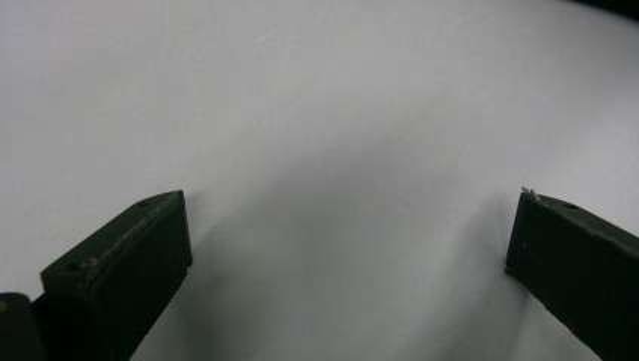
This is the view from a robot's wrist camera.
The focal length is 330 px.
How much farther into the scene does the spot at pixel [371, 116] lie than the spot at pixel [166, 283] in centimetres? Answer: 5.2 cm.
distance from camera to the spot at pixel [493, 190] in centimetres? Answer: 11.5 cm.
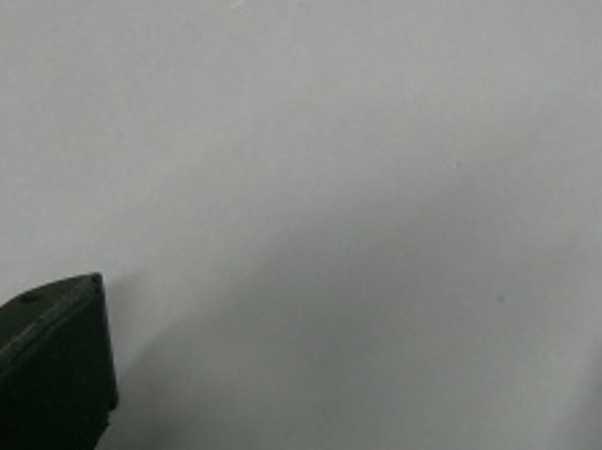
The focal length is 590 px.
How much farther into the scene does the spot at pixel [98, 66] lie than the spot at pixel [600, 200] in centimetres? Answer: 2.2 cm.
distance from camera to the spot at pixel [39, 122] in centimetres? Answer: 13.1 cm.
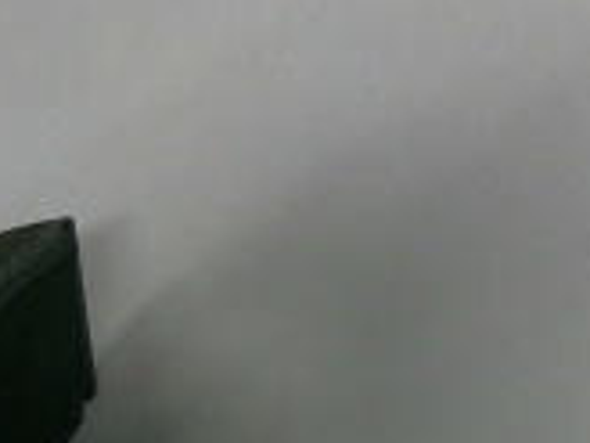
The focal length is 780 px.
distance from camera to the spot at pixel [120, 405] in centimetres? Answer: 10.3 cm.
